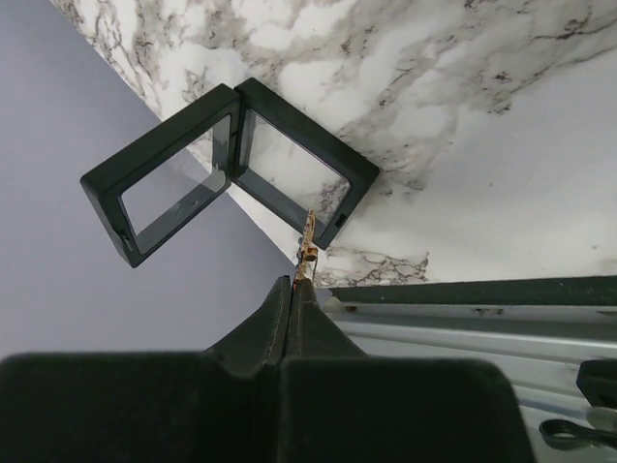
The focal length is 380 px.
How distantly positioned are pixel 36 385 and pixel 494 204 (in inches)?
5.41

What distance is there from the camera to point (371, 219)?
0.182 m

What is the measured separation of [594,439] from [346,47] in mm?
190

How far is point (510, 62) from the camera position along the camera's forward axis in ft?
0.324

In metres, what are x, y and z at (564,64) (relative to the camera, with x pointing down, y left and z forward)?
(-0.041, -0.063, 0.092)

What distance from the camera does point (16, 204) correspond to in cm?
22.1

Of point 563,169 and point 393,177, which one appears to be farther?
point 393,177

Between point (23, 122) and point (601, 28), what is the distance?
278mm

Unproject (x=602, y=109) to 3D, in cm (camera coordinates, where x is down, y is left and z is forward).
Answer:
(-3.1, -7.4, 9.4)

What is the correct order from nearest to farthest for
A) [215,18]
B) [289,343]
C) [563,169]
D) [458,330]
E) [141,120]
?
[289,343]
[563,169]
[215,18]
[458,330]
[141,120]

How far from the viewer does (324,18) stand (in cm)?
12.2

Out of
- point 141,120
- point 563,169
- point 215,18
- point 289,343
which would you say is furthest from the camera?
point 141,120

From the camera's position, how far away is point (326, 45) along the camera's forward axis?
129mm

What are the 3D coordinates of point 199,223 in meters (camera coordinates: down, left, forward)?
(-0.006, 0.079, 0.275)

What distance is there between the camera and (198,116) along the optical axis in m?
0.145

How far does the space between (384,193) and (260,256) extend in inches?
6.05

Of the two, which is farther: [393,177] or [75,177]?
[75,177]

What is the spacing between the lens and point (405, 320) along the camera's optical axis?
0.247 meters

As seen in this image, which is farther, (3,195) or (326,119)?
(3,195)

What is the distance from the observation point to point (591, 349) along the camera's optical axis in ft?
0.526

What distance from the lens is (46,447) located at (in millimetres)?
29

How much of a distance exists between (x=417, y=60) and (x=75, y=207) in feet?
0.721

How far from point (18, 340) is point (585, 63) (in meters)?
0.282
